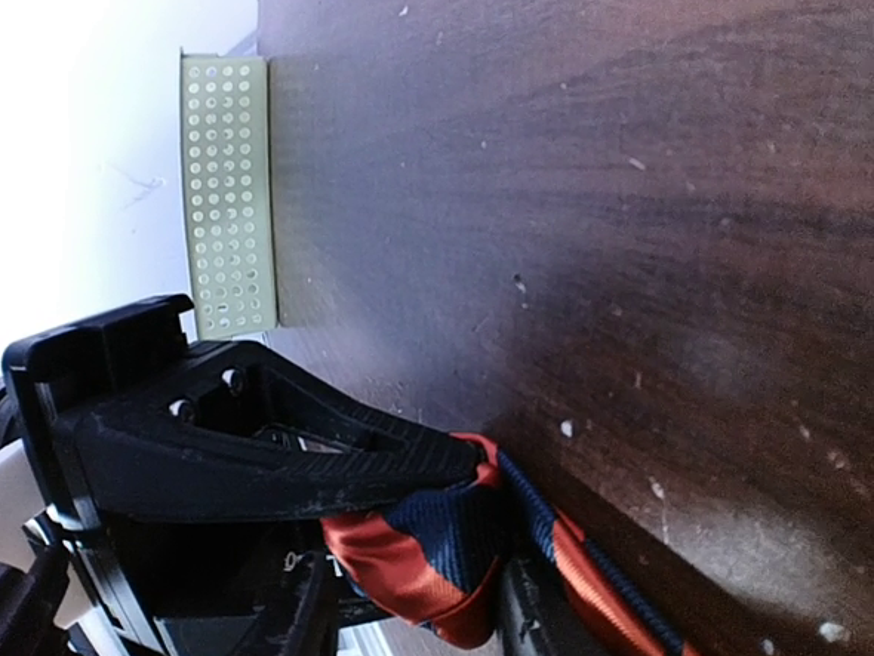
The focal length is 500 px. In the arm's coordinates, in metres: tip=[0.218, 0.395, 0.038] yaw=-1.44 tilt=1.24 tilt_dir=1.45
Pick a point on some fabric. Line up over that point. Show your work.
Fabric: pixel (424, 556)
Going straight down, the gripper lands at: (415, 574)
Offset right in the image ≈ 0.009 m
Offset up in the image ≈ 0.011 m
Image right, in the arm's axes = (cos(yaw), sin(yaw)) = (cos(-1.44), sin(-1.44)) = (0.130, -0.991)
Image up, in the arm's axes = (-sin(yaw), cos(yaw)) = (0.991, 0.130)
Move = offset right × image right + offset up × image up = 0.009 × (0.130, -0.991) + 0.011 × (0.991, 0.130) = (0.012, -0.007) m
New position = tip + move = (0.218, 0.395) + (0.012, -0.007) = (0.230, 0.388) m
Length of the move = √(0.012² + (-0.007)²) = 0.014 m
Lined up to begin with (within 0.02 m)? 0.014 < 0.02, so yes
